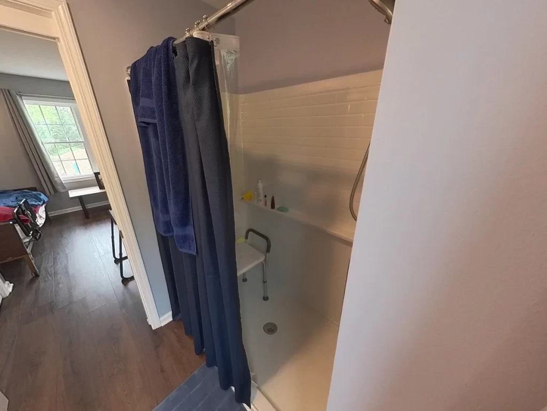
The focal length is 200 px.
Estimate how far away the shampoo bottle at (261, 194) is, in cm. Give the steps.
Edge pixels: (260, 180), (260, 205)
Actual size ≈ 22.3 cm
Size in the image = 205 - 180 = 25 px
Depth = focal length × actual size / size in the image = 200 × 22.3 / 25 = 178.4 cm
